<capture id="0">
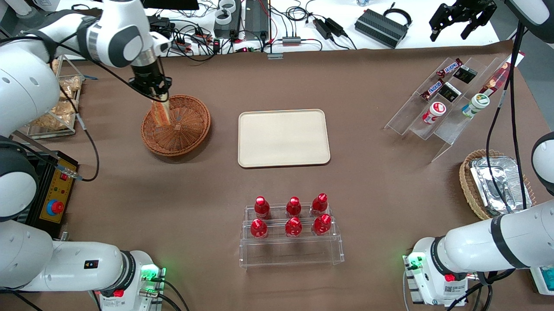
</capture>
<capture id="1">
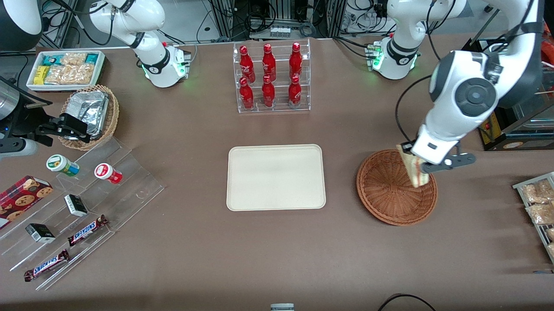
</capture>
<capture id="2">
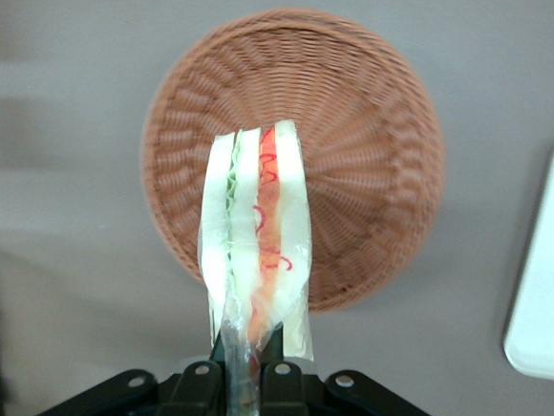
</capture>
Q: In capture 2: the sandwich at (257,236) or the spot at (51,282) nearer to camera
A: the sandwich at (257,236)
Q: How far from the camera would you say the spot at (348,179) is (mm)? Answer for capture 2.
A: 391 millimeters
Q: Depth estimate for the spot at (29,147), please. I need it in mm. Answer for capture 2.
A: 461 millimeters
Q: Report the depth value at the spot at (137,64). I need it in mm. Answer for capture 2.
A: 419 millimeters
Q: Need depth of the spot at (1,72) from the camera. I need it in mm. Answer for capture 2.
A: 448 millimeters
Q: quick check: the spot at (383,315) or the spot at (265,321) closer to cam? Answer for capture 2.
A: the spot at (265,321)
